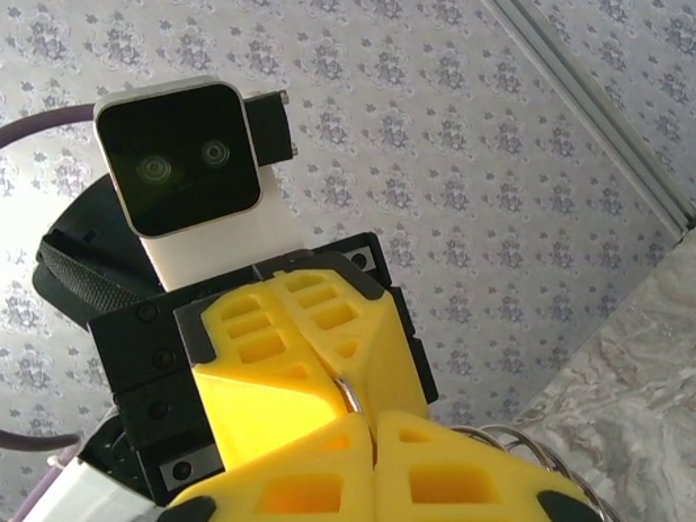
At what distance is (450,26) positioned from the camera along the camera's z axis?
69.9 cm

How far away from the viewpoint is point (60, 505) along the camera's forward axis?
31.0 cm

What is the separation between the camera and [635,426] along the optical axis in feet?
1.97

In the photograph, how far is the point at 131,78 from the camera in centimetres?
65.5

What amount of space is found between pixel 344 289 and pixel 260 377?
3.7 centimetres

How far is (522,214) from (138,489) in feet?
2.12

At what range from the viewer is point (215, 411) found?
111 millimetres

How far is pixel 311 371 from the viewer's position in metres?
0.10

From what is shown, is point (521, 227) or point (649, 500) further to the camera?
point (521, 227)

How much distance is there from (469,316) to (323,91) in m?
0.40

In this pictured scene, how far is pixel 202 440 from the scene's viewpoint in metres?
0.17

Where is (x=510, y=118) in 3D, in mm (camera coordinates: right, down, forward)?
(240, -210, 737)

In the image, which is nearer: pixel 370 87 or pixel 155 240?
pixel 155 240

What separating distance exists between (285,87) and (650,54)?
0.46 metres

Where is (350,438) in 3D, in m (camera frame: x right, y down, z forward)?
(0.000, 0.028, 0.081)

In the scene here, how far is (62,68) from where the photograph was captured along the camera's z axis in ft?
2.10

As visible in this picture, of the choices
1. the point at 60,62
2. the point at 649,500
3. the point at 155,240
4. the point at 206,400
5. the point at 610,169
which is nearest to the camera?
the point at 206,400
